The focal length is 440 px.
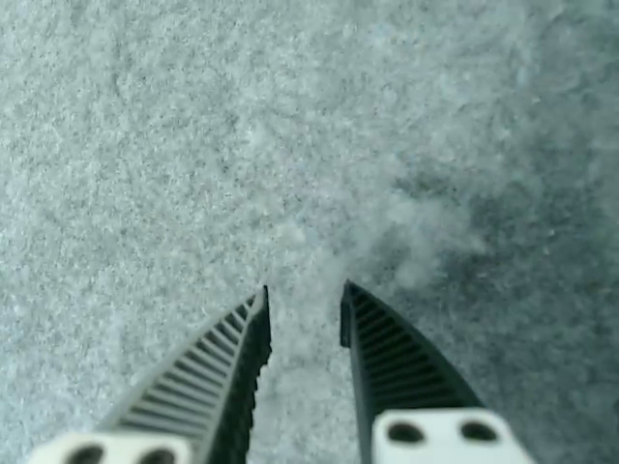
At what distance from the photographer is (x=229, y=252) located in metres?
0.178

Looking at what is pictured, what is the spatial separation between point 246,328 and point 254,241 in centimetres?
6.9

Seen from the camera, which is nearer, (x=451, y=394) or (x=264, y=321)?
(x=451, y=394)

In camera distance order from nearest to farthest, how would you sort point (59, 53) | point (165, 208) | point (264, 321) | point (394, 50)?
point (264, 321) < point (394, 50) < point (165, 208) < point (59, 53)

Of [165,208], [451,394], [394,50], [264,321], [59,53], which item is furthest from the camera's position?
[59,53]

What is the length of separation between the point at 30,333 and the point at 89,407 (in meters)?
0.063

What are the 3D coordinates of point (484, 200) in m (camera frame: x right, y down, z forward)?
(0.054, -0.010, 0.134)

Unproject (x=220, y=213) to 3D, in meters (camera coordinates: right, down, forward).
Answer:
(-0.037, -0.008, 0.183)

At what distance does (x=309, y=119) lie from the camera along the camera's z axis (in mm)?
167

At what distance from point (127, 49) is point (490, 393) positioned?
0.735 ft

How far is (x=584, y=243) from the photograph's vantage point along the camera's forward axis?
0.395 feet

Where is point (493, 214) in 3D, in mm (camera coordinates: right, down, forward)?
(56, -6, 132)

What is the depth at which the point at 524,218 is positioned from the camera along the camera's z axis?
0.421 ft

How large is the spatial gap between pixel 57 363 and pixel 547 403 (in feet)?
0.710

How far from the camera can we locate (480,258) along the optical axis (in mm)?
133

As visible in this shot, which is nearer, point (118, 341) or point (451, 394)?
point (451, 394)

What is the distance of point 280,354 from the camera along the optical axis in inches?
6.33

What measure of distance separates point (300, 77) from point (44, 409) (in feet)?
0.665

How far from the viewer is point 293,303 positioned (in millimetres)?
161

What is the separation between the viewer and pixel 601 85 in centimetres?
12.3

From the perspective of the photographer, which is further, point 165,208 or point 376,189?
point 165,208

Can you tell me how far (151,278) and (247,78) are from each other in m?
0.098

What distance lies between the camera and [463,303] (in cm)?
13.3
